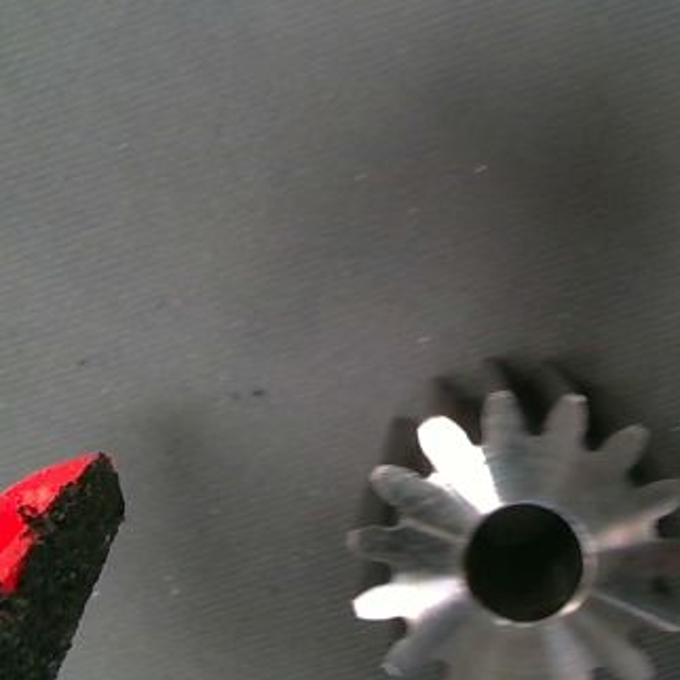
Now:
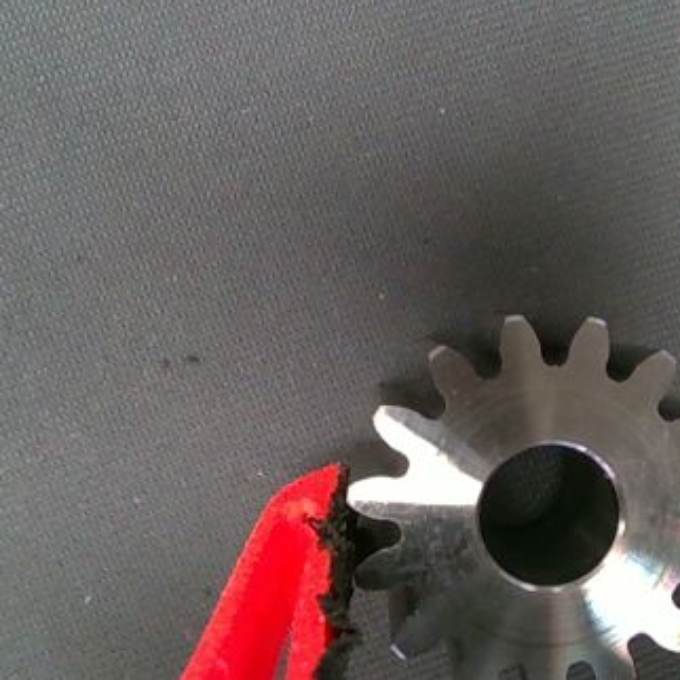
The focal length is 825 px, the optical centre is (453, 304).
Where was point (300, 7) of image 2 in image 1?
[351, 74]
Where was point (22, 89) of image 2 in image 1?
[109, 155]
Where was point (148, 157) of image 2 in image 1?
[218, 215]
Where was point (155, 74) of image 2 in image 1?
[222, 140]
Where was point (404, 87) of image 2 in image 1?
[446, 148]
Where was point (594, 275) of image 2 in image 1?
[620, 321]
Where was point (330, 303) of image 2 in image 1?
[378, 345]
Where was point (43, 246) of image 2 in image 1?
[130, 293]
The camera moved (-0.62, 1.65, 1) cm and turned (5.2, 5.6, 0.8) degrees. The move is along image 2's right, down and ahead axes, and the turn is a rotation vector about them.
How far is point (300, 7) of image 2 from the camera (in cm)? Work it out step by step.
Same point in image 1: (351, 74)
Lens distortion: small
With the camera's turn undone = (351, 74) rotated by (-5.2, -5.6, -0.8) degrees = (268, 152)
Parallax in y = 152 - 7 = 145 px
Pixels from centre = 152 - 304 = -152 px
Depth = (focal length * move down - pixels from centre * move ahead) / parallax = (825 * 1.65 - (-152) * 1) / 145 = (1361.25 - (-152)) / 145 = 1513.25 / 145 = 10.4 cm
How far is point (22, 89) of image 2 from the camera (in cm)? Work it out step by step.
Same point in image 1: (109, 155)
Lens distortion: small
With the camera's turn undone = (109, 155) rotated by (-5.2, -5.6, -0.8) degrees = (13, 232)
Parallax in y = 232 - 89 = 143 px
Pixels from centre = 232 - 304 = -72 px
Depth = (focal length * move down - pixels from centre * move ahead) / parallax = (825 * 1.65 - (-72) * 1) / 143 = (1361.25 - (-72)) / 143 = 1433.25 / 143 = 10.0 cm
